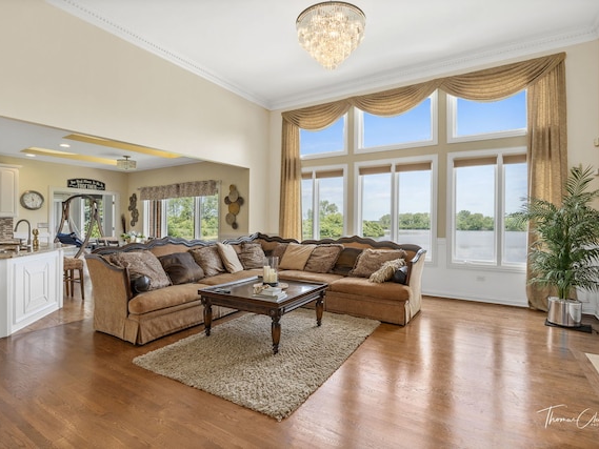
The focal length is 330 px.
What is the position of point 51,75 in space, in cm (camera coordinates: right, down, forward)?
(-268, -161, 358)

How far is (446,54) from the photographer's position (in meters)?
4.95

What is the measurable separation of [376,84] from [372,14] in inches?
73.3

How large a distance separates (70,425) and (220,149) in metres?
4.56

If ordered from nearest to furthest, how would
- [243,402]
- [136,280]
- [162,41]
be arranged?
[243,402], [136,280], [162,41]

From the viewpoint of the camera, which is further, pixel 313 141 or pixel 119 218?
pixel 119 218

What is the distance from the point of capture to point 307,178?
6.59m

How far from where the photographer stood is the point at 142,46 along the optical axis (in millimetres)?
4462

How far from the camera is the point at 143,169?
365 inches

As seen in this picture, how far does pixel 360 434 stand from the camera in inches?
75.4

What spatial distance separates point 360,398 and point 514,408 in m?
0.99

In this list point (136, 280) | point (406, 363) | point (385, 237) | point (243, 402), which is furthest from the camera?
point (385, 237)

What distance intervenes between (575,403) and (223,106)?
19.1 feet

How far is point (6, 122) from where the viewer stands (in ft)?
15.3

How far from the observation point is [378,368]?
2.77 meters

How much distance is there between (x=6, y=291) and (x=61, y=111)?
1.99m

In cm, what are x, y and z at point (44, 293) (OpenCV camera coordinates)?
(-318, 87, 414)

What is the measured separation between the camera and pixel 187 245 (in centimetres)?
476

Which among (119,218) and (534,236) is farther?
(119,218)

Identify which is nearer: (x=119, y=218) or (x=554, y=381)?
(x=554, y=381)

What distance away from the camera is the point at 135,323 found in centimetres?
323

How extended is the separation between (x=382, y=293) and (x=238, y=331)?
5.64 ft

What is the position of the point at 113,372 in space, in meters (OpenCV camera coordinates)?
(-1.49, 1.18, 2.65)
